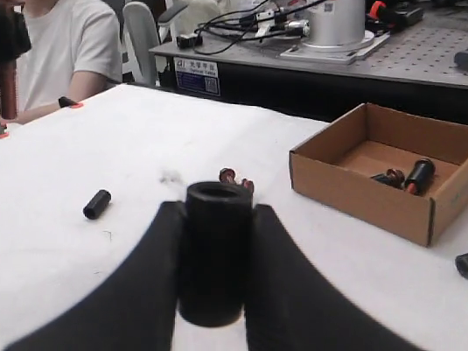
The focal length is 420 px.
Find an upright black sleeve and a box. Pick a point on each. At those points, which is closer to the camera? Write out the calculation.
Upright black sleeve: pixel (213, 260), depth ≈ 10.3 cm
Box: pixel (359, 189), depth ≈ 40.1 cm
Compare the depths: 10.3 < 40.1
Closer to the camera: upright black sleeve
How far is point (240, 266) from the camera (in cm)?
10.3
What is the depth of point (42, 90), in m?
1.095
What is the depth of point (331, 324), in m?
0.065
